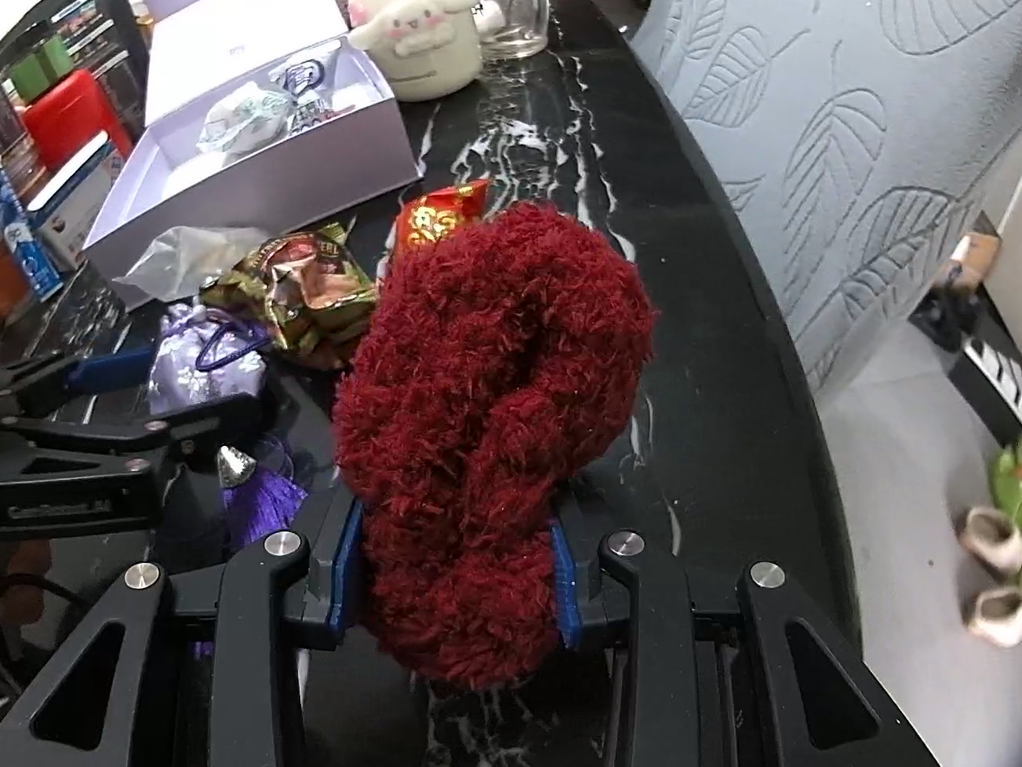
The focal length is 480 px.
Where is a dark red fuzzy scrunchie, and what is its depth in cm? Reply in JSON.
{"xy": [487, 399], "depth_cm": 8.7}
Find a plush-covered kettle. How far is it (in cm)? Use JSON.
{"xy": [417, 21], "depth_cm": 29.4}
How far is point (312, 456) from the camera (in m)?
0.183
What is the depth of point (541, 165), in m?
0.278
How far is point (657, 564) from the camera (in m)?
0.069
